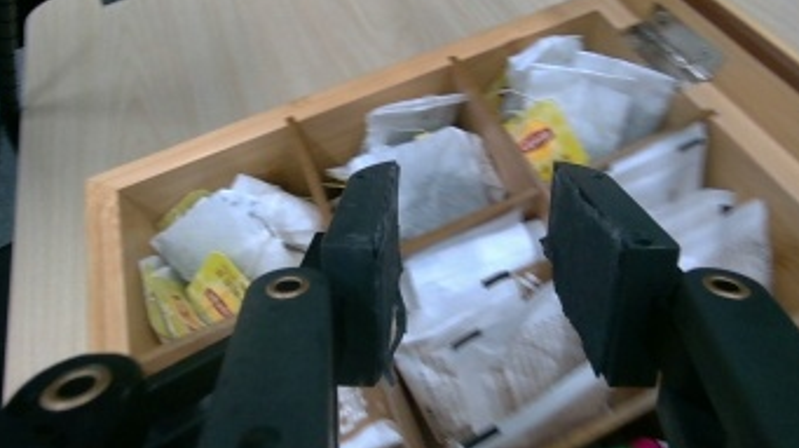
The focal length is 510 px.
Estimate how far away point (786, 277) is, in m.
0.166
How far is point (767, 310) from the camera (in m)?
0.062
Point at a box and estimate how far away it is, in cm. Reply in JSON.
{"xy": [797, 144], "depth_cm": 16.7}
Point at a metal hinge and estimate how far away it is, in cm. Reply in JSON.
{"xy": [671, 45], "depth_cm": 20.2}
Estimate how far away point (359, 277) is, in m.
0.071
